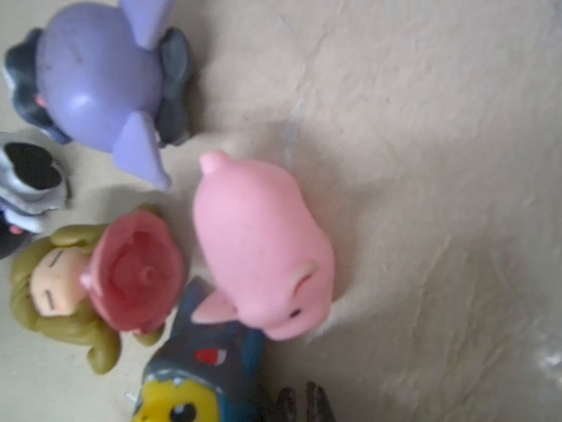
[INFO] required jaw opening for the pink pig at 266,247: 3.3 centimeters
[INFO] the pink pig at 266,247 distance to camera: 7.5 centimeters
